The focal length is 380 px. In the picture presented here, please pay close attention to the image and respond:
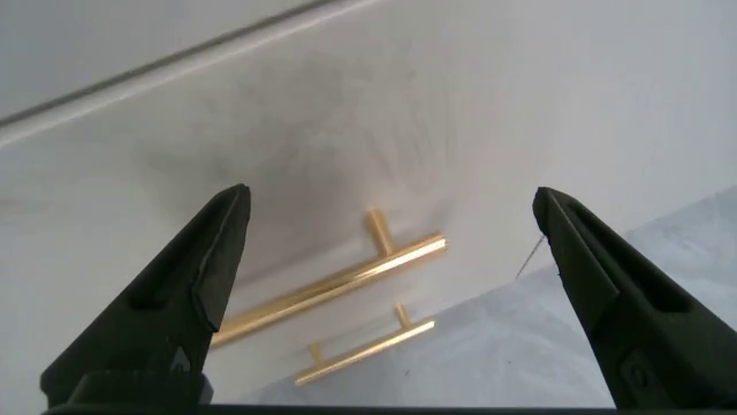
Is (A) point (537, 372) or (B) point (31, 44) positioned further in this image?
(A) point (537, 372)

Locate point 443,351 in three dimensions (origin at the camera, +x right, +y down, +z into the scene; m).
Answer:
(0.126, 0.236, 0.605)

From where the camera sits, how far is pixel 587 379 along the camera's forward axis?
21.59 inches

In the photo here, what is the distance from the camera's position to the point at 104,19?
0.350 ft

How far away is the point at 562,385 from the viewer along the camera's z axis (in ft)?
1.809

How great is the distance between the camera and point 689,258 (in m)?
0.606

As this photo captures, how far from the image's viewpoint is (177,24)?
11.8 centimetres

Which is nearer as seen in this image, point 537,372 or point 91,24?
point 91,24

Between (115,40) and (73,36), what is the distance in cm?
1.0

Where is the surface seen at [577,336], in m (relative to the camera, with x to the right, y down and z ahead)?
(0.329, 0.204, 0.579)

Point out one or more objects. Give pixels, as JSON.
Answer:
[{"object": "handle", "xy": [334, 288]}]

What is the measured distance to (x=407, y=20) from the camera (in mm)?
149

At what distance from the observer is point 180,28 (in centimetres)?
11.8

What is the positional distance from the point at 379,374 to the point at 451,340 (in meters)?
0.130

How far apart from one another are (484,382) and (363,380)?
0.621ft

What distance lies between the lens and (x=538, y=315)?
0.606 meters

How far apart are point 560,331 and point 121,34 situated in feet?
2.161
